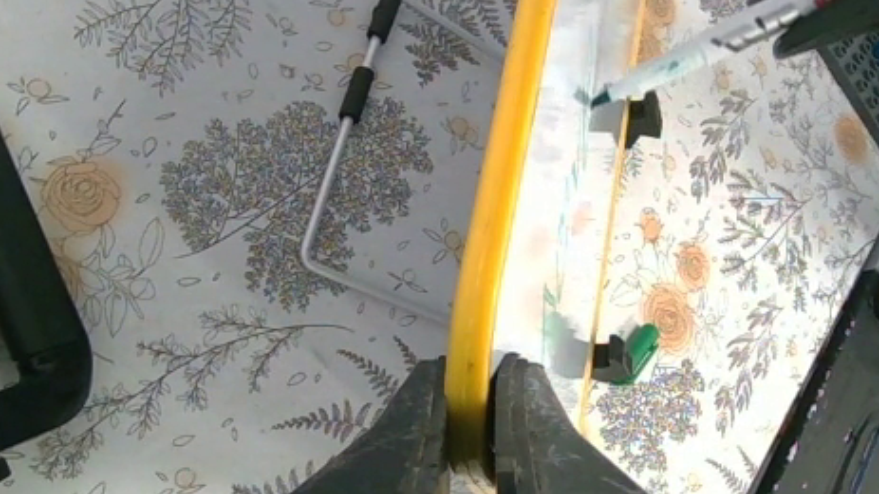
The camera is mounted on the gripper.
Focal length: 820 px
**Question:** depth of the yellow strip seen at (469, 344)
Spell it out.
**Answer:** Twelve centimetres

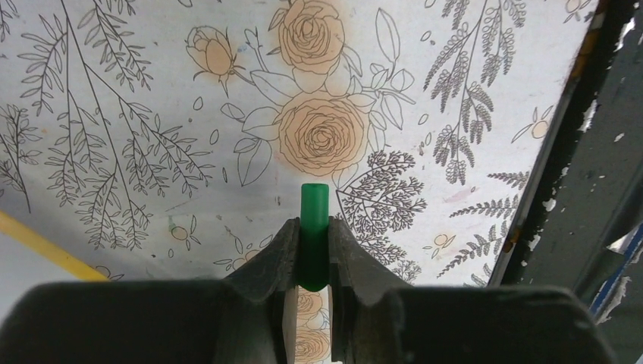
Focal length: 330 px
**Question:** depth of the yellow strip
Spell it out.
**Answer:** Thirteen centimetres

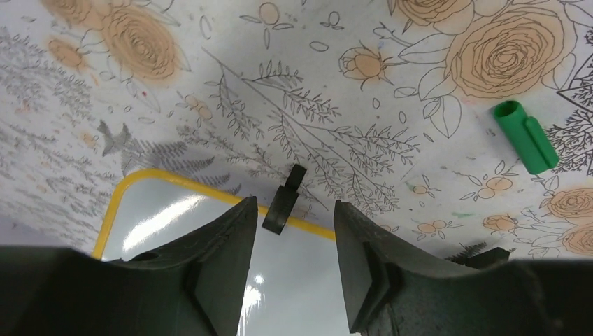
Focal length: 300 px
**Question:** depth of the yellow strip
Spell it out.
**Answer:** Nineteen centimetres

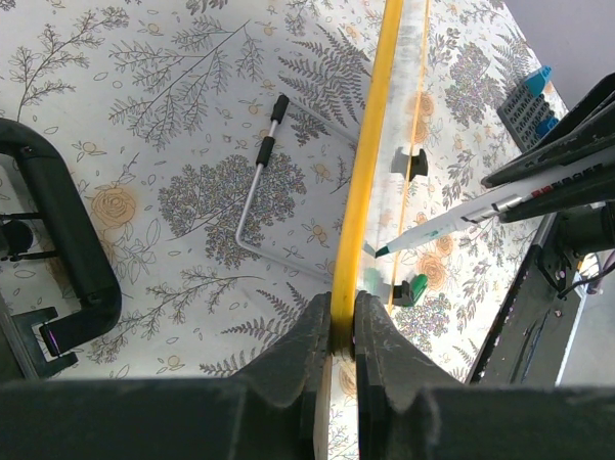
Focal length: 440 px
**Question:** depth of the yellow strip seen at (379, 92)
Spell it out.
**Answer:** Fourteen centimetres

